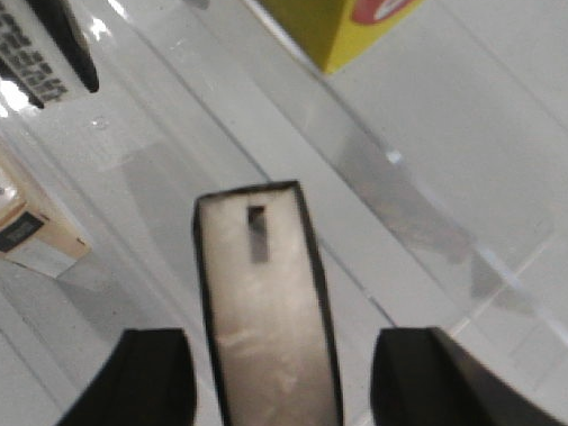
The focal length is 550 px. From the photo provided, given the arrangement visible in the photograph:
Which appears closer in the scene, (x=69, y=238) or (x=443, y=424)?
(x=443, y=424)

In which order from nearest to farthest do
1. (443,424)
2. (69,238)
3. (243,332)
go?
(443,424), (243,332), (69,238)

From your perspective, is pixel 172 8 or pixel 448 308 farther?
pixel 172 8

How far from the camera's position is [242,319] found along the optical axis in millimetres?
111

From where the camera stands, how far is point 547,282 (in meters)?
0.278

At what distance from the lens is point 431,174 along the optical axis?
0.284 m

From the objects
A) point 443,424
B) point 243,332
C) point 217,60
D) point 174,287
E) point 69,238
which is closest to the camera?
point 443,424

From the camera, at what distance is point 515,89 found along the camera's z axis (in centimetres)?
29.8

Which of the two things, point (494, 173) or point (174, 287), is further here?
point (494, 173)

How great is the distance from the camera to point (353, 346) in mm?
260

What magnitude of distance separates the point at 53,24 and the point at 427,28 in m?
0.207

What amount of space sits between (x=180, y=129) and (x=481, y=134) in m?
0.154

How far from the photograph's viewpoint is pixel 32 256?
210mm

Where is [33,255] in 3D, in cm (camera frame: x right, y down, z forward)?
(-9.5, 1.6, 20.9)

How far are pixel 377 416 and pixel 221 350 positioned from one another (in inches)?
1.37

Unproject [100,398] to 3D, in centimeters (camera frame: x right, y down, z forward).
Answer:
(-3.0, 3.1, 9.1)

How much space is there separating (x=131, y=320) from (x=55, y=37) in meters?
0.136

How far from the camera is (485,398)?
0.285ft

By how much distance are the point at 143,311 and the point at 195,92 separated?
0.111 meters

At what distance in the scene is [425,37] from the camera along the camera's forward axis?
0.983 feet

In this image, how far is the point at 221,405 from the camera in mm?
108

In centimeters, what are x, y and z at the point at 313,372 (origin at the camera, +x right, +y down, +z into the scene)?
(0.6, 3.2, 11.0)

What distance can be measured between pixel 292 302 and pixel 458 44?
0.235 metres
